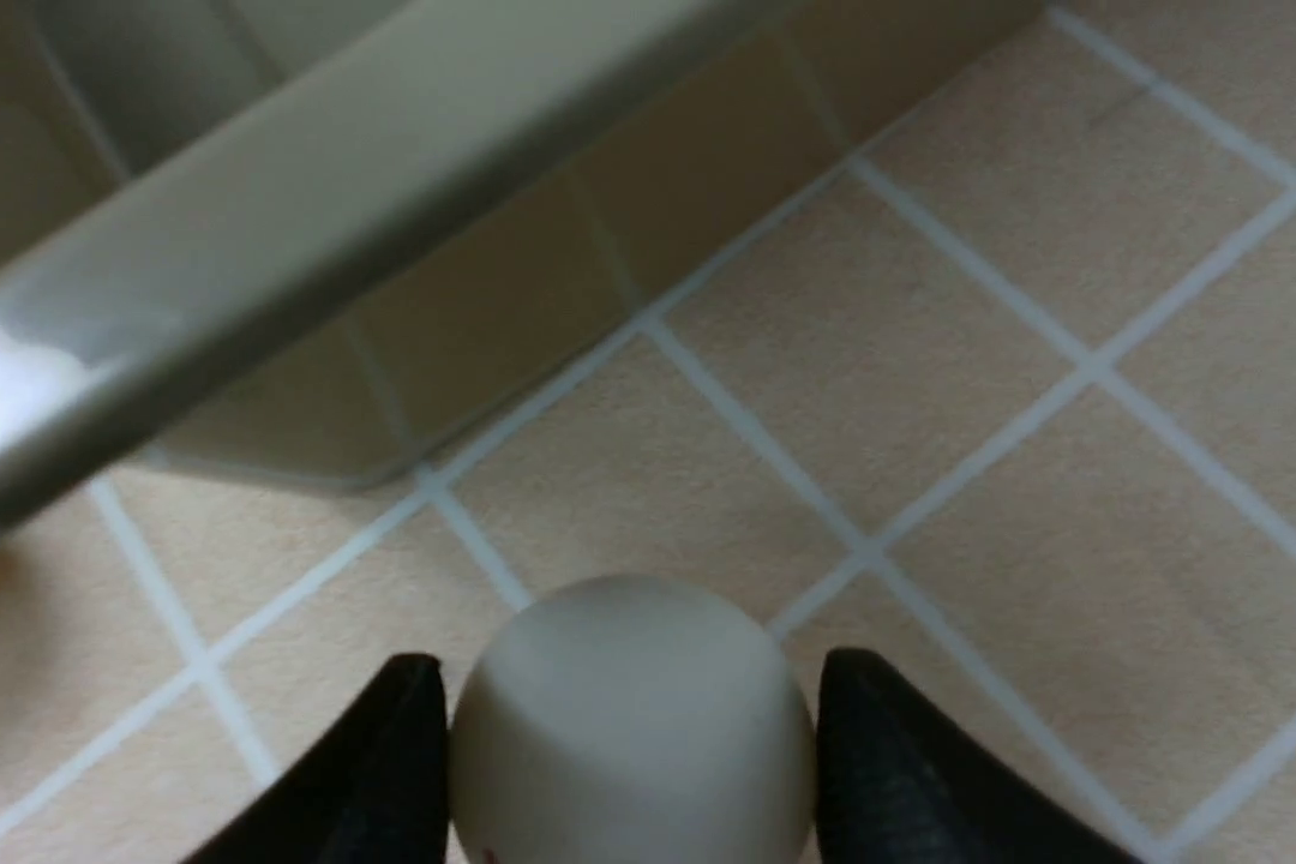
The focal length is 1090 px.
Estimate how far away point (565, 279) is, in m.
0.123
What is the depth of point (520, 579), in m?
0.148
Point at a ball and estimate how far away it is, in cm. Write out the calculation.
Location: (634, 757)
Endpoints: (454, 720), (810, 720)
Apparent span = 810 - 454 = 356 px
Physical span ≈ 3.6 cm
Depth = focal length × physical span / apparent span = 1090 × 3.6 / 356 = 11.0 cm
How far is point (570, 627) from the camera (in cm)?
11.2
